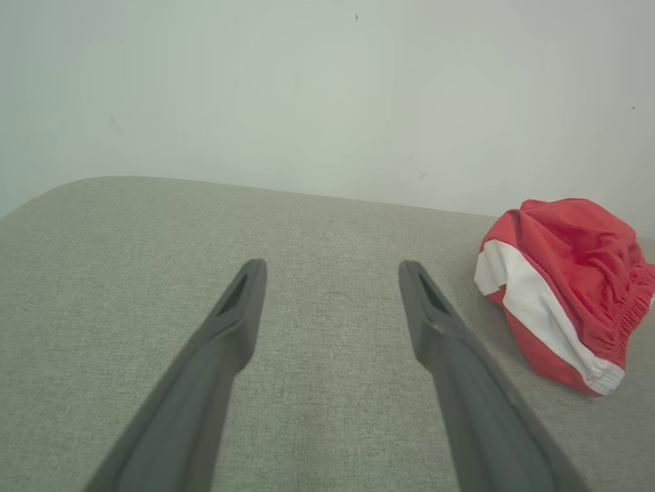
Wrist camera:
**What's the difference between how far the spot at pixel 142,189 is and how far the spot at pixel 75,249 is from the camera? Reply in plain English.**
It's 12.6 centimeters deeper.

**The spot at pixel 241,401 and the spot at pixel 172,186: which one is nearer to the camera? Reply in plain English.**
The spot at pixel 241,401, it seems.

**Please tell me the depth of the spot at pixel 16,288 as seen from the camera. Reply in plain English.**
The depth is 24.7 centimeters.

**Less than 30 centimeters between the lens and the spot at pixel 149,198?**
Nope

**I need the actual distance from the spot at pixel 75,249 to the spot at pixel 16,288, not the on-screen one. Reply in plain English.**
Approximately 5.8 centimeters.

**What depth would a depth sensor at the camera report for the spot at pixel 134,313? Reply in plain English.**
Somewhere near 24.0 centimeters.

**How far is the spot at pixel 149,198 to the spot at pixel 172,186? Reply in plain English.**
Just about 5.1 centimeters.

